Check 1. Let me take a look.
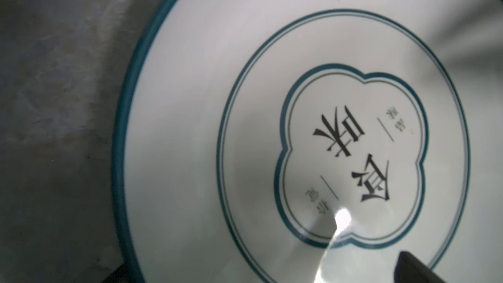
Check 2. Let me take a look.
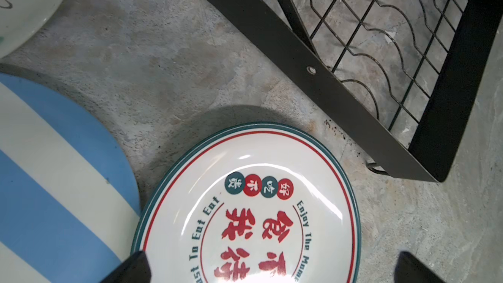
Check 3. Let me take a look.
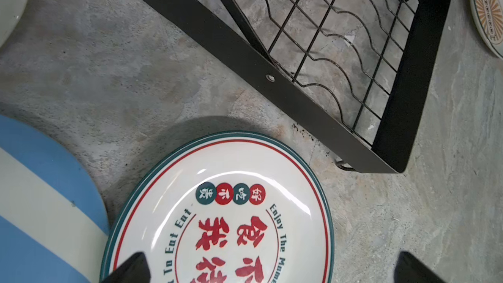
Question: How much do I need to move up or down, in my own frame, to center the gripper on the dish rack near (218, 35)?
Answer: up: 5.1 centimetres

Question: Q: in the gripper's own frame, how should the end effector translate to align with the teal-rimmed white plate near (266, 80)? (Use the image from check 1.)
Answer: left: 0.1 centimetres, up: 5.0 centimetres

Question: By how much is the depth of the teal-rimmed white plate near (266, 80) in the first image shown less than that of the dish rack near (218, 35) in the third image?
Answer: 8.7 centimetres

